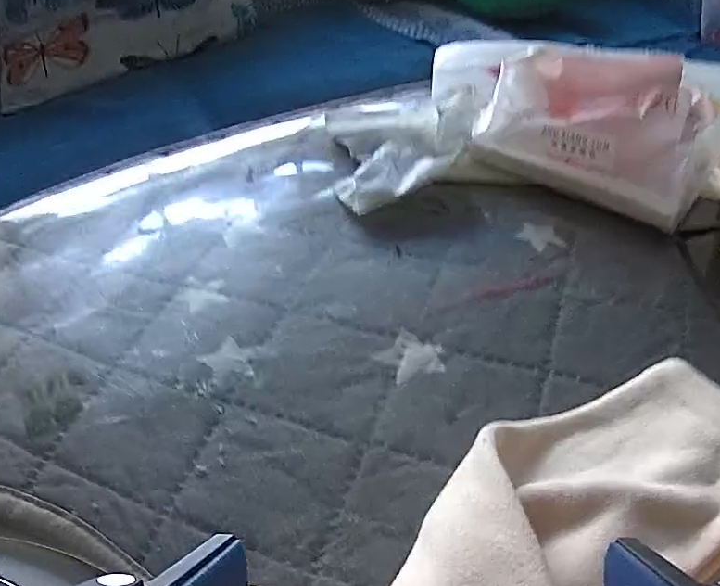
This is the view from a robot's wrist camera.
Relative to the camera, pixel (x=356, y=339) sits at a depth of 11.0 inches.
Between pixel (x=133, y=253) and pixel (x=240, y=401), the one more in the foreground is pixel (x=240, y=401).
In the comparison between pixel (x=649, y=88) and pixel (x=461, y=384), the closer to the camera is pixel (x=461, y=384).
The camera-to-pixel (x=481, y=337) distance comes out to 10.9 inches.
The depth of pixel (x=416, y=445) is 9.4 inches.
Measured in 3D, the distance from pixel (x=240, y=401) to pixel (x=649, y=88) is 9.3 inches.
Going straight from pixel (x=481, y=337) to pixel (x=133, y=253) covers 7.0 inches.
